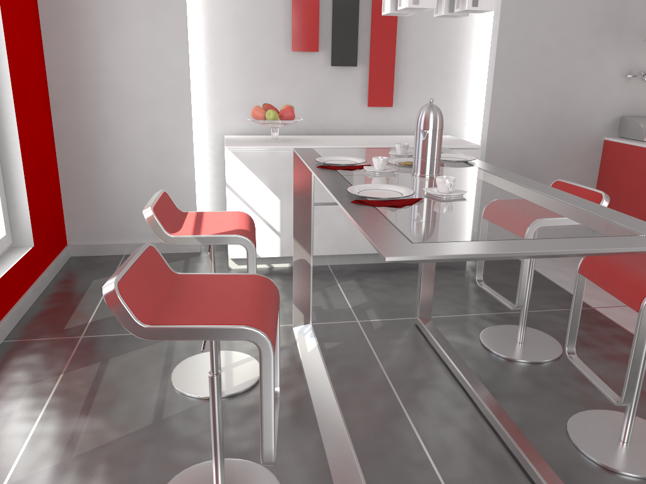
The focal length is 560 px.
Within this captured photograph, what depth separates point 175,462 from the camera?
2040 mm

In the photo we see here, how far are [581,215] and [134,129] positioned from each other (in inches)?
129

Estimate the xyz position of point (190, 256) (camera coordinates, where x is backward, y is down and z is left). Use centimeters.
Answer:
(-425, 11, 100)

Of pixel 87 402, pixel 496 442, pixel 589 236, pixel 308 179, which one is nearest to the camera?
pixel 589 236

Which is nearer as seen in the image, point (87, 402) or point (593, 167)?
point (87, 402)

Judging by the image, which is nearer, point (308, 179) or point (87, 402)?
point (87, 402)

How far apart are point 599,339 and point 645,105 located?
2559 mm

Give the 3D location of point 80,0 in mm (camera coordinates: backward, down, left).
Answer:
(-3714, -1606, 1610)

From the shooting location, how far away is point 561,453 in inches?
83.9

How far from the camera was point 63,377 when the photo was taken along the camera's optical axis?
8.45 ft

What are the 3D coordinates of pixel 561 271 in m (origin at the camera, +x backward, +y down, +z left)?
(-4.08, 0.21, -1.74)

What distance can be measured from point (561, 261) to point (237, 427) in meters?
3.06

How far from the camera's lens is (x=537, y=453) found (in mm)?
2104

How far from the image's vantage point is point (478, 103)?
4593 mm

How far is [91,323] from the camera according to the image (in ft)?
10.2

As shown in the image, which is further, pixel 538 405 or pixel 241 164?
pixel 241 164

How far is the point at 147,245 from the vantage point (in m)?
1.73

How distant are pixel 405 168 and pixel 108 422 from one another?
158cm

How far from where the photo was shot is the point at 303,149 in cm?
277

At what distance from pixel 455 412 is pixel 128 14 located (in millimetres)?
3263

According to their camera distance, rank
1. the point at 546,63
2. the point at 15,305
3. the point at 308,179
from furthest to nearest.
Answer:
the point at 546,63 → the point at 15,305 → the point at 308,179

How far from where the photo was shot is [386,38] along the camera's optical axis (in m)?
4.26

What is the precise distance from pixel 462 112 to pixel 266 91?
1.61 meters
